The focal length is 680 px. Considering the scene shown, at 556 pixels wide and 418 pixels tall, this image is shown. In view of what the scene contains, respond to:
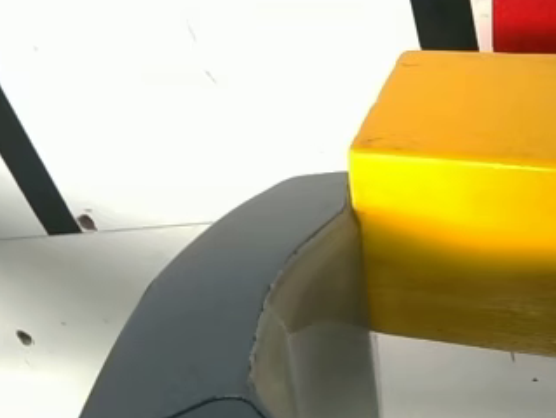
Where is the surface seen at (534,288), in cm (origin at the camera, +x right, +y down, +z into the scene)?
(4.0, 1.2, 10.1)

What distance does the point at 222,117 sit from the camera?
0.843ft

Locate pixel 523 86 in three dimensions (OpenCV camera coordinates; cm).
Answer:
(4.1, -2.0, 10.9)

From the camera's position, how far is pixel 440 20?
20.8 centimetres

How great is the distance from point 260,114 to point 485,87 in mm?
146

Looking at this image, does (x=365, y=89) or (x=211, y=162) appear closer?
(x=365, y=89)

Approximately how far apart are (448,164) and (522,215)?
1.3 cm

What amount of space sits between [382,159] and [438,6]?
124mm

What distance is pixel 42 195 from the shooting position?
313mm

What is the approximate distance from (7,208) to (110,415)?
0.270 meters

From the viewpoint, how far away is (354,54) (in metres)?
0.224

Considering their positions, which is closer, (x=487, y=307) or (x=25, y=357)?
(x=487, y=307)

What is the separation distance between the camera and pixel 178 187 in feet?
0.927

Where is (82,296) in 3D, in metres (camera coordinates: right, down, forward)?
(-0.094, 0.043, 0.342)

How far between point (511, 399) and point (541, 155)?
0.218 metres

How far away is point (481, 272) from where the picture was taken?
0.337 ft

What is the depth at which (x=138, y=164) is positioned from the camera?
0.284 metres

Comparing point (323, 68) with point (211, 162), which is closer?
point (323, 68)

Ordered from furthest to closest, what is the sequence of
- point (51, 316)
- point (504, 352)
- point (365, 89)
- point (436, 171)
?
point (51, 316) > point (504, 352) > point (365, 89) > point (436, 171)

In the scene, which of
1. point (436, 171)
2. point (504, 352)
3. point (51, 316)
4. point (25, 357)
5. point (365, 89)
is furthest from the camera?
point (25, 357)

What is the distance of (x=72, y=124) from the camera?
285 millimetres

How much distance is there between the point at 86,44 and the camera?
26.1 centimetres
